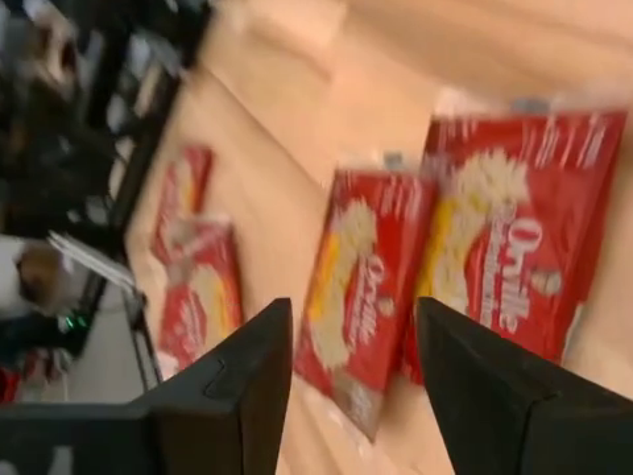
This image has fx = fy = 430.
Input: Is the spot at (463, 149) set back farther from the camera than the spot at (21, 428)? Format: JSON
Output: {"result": true}
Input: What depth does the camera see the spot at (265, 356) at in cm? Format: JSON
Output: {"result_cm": 7.3}
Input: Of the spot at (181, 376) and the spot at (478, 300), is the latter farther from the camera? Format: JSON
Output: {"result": true}
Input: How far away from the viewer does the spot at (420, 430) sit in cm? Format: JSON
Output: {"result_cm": 25.2}
